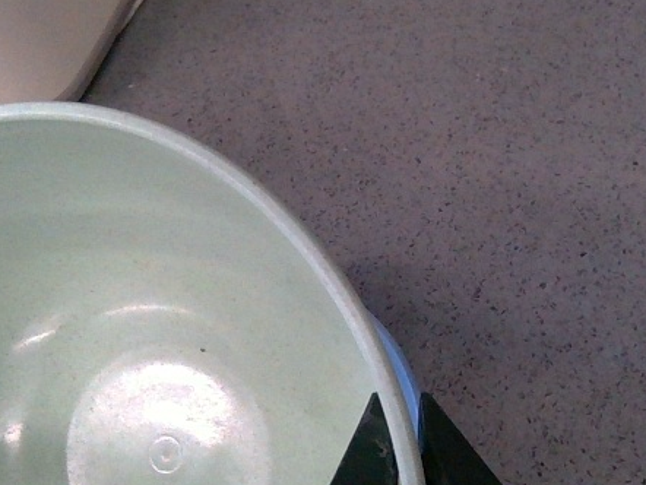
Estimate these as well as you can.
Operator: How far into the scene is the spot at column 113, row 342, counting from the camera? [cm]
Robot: 14.5 centimeters
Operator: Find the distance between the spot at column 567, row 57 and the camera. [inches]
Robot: 12.8 inches
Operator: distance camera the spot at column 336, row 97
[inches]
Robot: 13.2 inches
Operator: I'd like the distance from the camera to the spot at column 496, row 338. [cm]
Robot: 25.2 centimeters
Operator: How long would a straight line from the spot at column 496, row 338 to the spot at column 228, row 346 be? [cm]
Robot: 15.2 centimeters
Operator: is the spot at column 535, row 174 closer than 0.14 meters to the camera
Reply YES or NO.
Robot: NO
